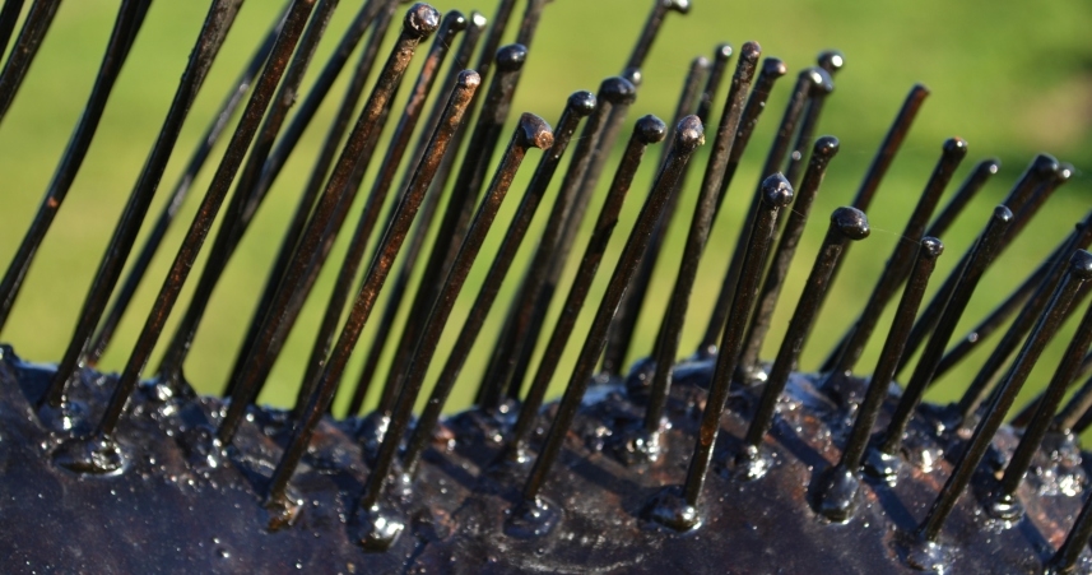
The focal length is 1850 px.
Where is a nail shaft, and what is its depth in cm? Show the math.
Position in the image: (373, 281)
Edges: (270, 499), (473, 74)
Apparent span = √((473 - 270)² + (499 - 74)²) = 471 px
Physical span ≈ 10.0 cm
Depth = focal length × physical span / apparent span = 1850 × 10.0 / 471 = 39.3 cm
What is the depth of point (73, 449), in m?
0.41
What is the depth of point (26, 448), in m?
0.41
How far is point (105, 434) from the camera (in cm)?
41.1
